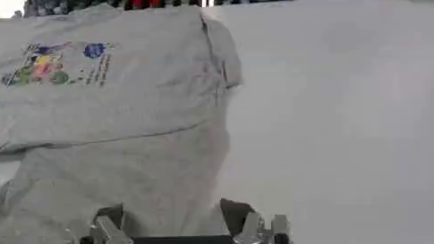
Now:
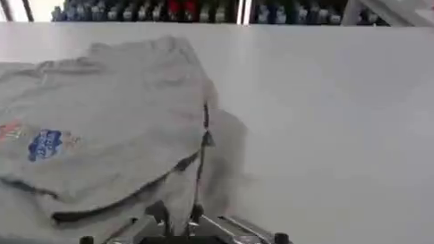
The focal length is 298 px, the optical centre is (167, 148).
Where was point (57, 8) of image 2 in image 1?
[18, 12]
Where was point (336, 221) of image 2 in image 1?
[319, 179]
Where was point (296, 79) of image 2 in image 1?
[265, 51]
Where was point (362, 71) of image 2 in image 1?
[328, 39]
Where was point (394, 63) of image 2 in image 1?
[356, 28]
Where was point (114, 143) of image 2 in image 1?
[88, 130]
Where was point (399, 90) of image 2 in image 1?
[364, 53]
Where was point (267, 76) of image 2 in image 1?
[236, 52]
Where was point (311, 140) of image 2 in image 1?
[287, 107]
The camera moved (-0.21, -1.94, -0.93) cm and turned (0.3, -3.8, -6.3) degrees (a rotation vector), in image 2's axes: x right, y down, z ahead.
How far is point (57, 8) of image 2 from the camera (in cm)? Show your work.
Match in image 1: (18, 12)
Lens distortion: small
Corrected for the turn = (18, 12) rotated by (-0.3, 3.8, 6.3) degrees = (57, 4)
Parallax in y = 4 - 8 = -4 px, too small to triangulate
Estimated depth ≈ 148.3 cm
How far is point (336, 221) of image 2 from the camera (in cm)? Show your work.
Match in image 1: (319, 179)
Lens distortion: small
Corrected for the turn = (319, 179) rotated by (-0.3, 3.8, 6.3) degrees = (340, 200)
Parallax in y = 200 - 221 = -21 px
Pixels from centre = 200 - 148 = 52 px
Depth = (focal length · move down - pixels from centre · move ahead) / parallax = (298 · (-1.94) - 52 · (-0.93)) / (-21) = (-578.12 - (-48.36)) / (-21) = -529.76 / (-21) = 25.2 cm
